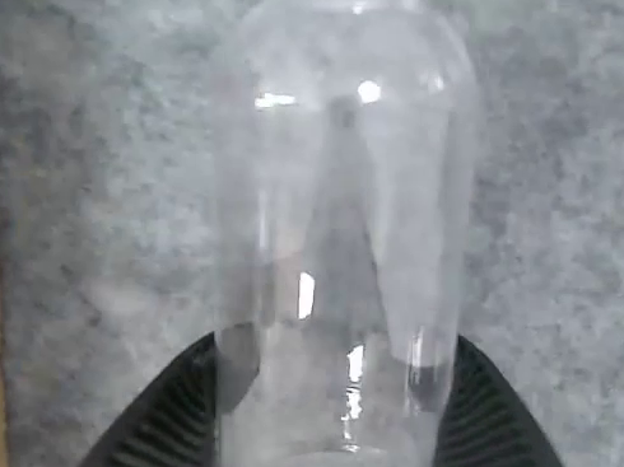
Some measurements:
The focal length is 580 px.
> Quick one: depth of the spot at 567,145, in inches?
Maybe 4.9 inches.
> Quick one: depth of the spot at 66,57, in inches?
Maybe 4.9 inches.
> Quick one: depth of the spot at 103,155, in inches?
Maybe 5.1 inches.
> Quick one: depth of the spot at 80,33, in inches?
Maybe 4.9 inches.
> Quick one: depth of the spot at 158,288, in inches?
Maybe 5.3 inches.
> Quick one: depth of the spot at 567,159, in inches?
Maybe 4.9 inches.
